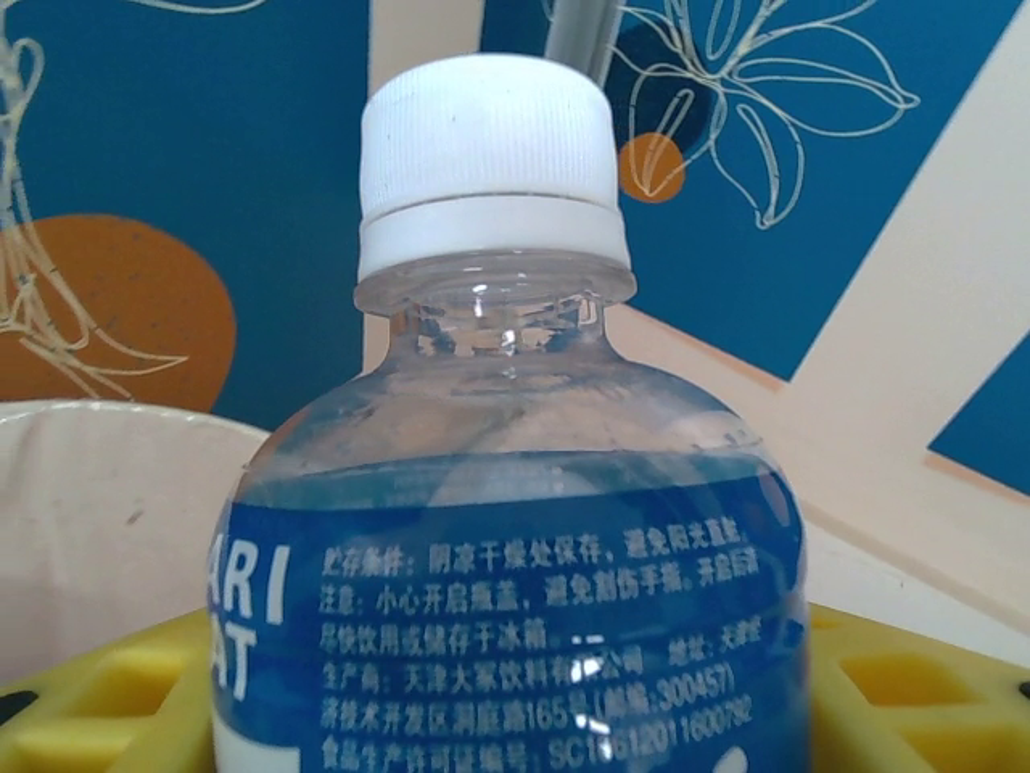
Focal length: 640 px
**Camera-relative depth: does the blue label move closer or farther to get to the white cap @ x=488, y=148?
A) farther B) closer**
A

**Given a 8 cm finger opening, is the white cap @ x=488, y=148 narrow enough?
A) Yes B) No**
A

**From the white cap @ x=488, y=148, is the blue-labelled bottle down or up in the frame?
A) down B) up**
A

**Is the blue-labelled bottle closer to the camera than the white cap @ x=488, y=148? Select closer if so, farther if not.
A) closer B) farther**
A

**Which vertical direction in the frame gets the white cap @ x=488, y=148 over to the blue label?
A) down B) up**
A

